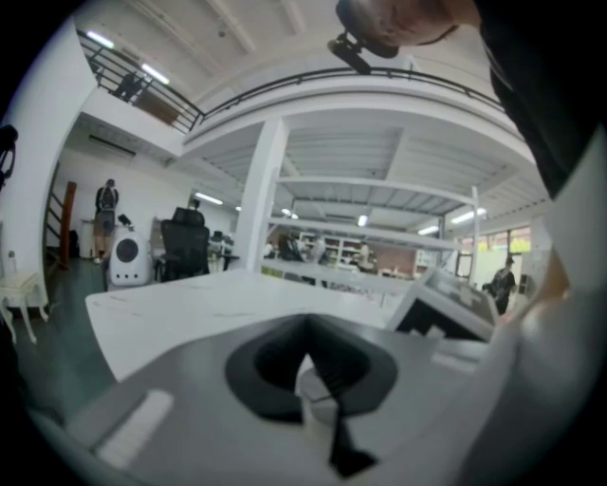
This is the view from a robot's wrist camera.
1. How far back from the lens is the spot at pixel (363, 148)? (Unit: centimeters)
182.7 cm
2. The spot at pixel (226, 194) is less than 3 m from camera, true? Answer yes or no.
no
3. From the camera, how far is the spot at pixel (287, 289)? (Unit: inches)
22.2 in
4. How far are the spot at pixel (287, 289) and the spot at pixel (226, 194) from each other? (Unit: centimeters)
514.0 cm
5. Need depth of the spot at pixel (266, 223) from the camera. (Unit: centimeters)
131.0 cm
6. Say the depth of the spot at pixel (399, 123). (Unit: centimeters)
102.2 cm
